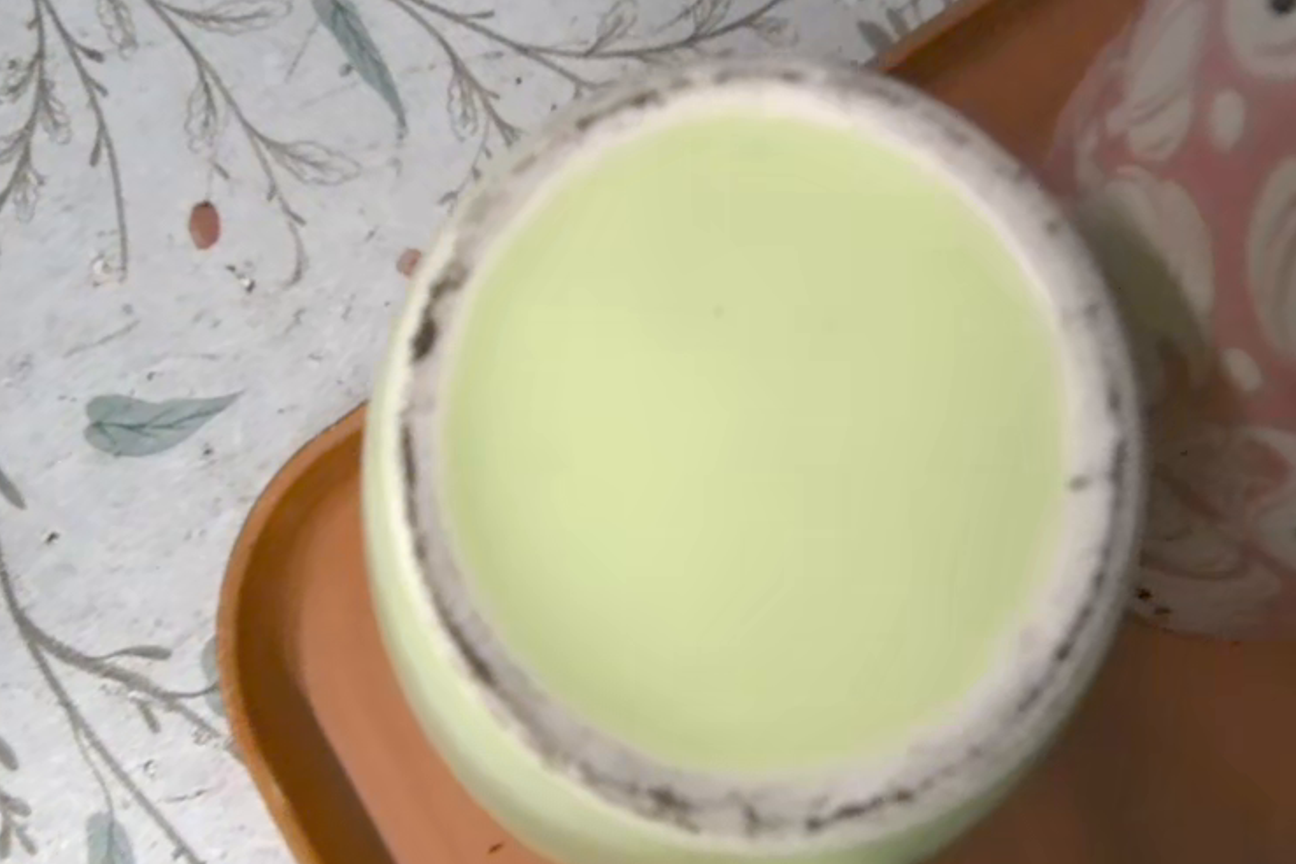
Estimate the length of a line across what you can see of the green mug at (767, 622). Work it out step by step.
Real size ≈ 5.5 cm
Opposite edges: (363, 471), (1057, 732)
Size in the image = √((1057 − 363)² + (732 − 471)²) = 741 px
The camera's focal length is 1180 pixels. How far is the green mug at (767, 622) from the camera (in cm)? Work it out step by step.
Distance = focal length × real size ÷ size in the image = 1180 × 5.5 ÷ 741 = 8.8 cm
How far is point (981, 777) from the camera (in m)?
0.086
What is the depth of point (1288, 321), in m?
0.107
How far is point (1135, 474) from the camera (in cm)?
8.9
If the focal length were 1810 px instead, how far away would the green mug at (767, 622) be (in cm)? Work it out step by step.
Distance = focal length × real size ÷ size in the image = 1810 × 5.5 ÷ 741 = 13.4 cm
